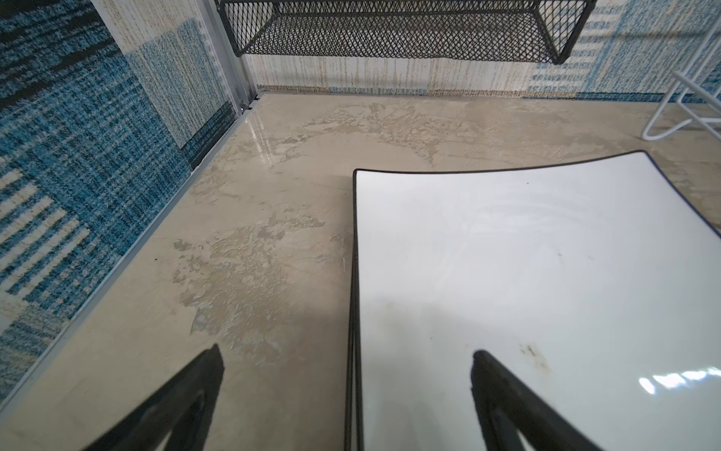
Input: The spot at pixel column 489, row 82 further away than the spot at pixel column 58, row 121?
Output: yes
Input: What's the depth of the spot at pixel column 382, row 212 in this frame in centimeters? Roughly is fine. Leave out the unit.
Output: 18
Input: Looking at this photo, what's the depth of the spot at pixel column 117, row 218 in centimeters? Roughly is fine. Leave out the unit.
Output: 26
